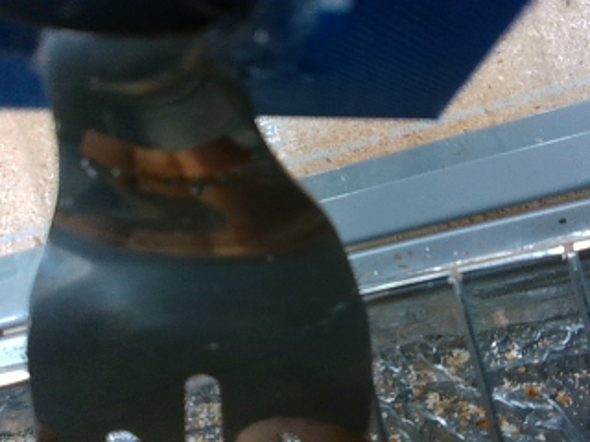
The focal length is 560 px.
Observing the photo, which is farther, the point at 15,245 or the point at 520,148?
the point at 15,245

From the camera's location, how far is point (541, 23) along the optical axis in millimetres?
214

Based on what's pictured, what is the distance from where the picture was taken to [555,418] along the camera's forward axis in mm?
150

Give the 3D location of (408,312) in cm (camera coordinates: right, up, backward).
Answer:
(2.7, -2.5, -14.8)

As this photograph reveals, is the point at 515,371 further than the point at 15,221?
No

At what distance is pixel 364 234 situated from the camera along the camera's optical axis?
0.504ft

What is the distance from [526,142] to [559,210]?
23 mm

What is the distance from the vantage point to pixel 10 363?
150 millimetres

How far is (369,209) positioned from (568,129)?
0.182 feet

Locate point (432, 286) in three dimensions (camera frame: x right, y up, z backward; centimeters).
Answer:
(3.2, -1.7, -14.0)

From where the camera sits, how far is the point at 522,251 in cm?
13.5

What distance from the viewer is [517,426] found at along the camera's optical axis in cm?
15.1

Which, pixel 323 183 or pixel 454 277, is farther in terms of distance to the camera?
pixel 323 183

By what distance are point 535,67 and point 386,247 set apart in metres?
0.118

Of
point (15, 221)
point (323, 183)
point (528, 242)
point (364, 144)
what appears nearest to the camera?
point (528, 242)

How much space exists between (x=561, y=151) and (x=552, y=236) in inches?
1.04

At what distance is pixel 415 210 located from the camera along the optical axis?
0.153m

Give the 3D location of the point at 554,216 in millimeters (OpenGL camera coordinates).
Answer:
(60, 1, -135)

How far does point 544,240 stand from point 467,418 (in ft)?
0.176

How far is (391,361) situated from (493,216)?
0.156 feet

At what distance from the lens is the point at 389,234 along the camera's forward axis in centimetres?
15.3

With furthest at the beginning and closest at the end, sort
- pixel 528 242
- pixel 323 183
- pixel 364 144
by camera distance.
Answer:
pixel 364 144 → pixel 323 183 → pixel 528 242

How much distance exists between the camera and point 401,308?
148mm
